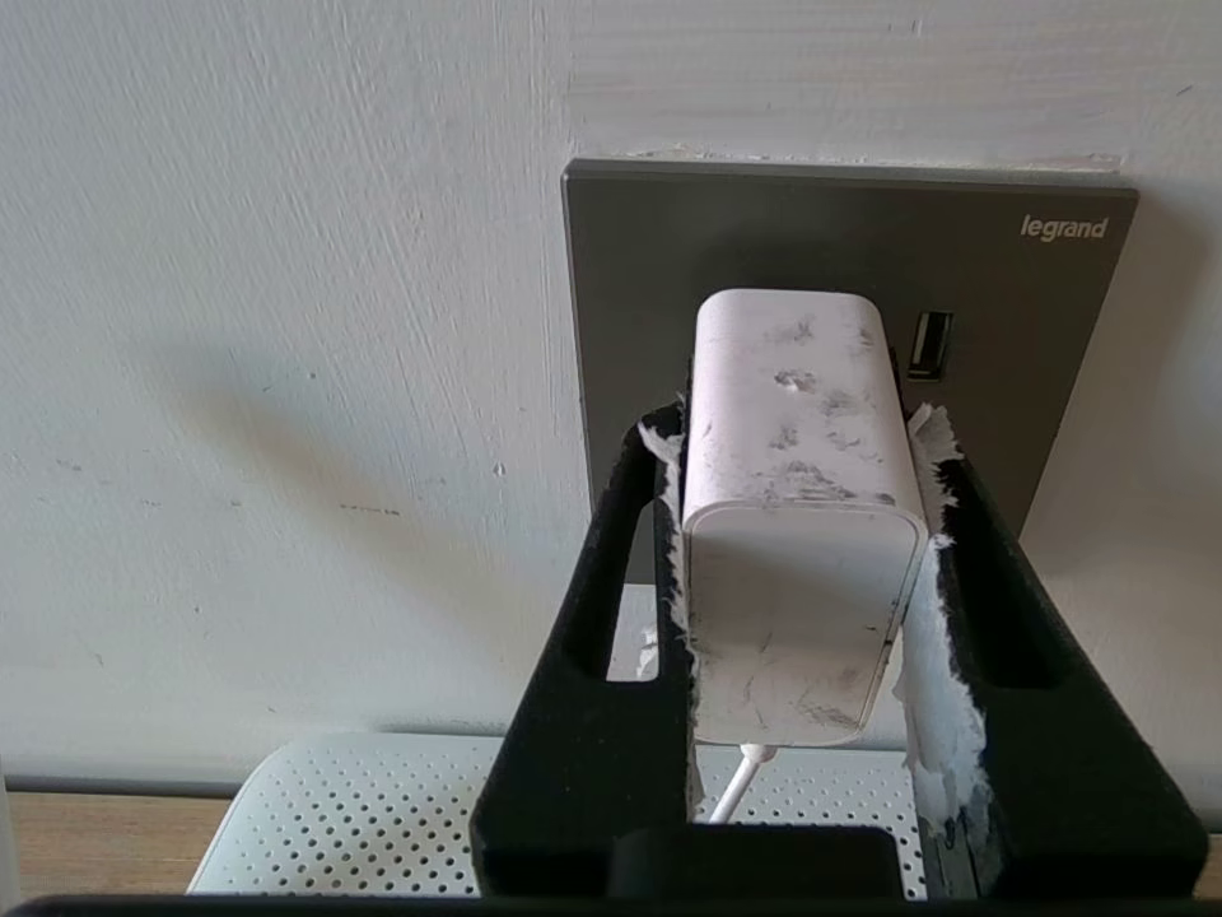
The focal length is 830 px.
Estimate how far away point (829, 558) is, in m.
0.10
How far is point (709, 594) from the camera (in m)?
0.11
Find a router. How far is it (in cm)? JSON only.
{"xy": [344, 817], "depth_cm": 21.4}
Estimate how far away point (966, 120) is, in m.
0.14
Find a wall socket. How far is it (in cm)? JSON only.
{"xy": [1018, 333], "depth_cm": 14.8}
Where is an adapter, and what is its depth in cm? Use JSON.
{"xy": [796, 510], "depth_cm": 9.7}
